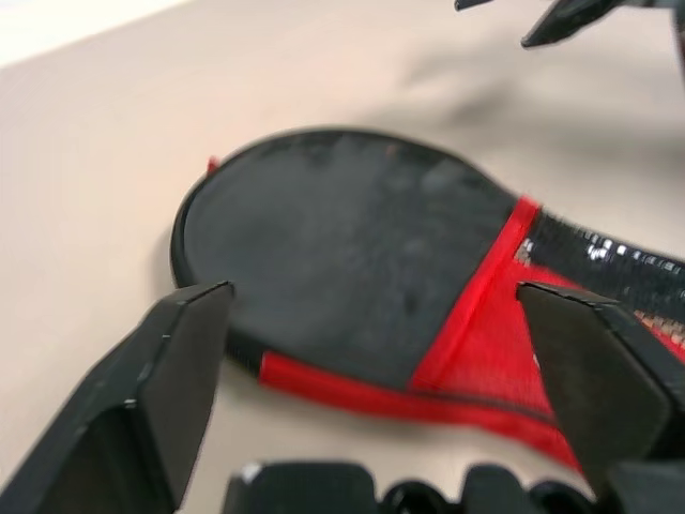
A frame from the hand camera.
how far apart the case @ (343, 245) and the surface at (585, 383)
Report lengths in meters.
roughly 0.140 m
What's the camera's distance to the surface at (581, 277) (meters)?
roughly 0.187 m
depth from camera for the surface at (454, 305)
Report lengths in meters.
roughly 0.180 m
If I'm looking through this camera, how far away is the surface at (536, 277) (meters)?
roughly 0.189 m
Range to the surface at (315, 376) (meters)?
roughly 0.154 m
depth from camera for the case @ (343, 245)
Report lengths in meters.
roughly 0.204 m
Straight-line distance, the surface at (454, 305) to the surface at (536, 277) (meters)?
roughly 0.042 m
